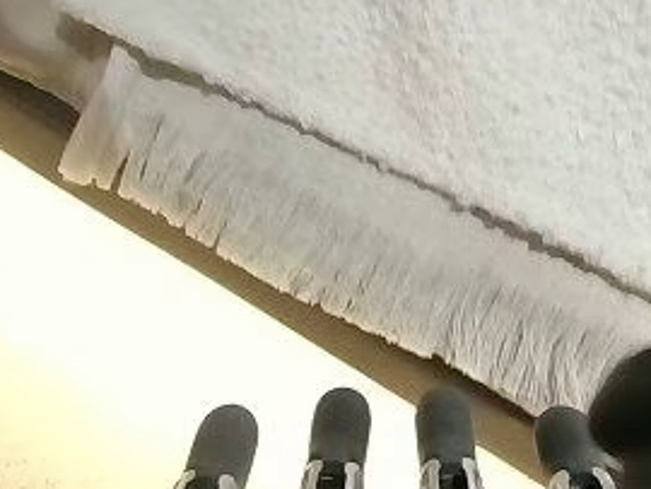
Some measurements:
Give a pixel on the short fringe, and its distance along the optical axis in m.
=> (324,266), 0.31 m
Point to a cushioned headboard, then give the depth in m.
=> I can't tell, because I don't see any cushioned headboard.
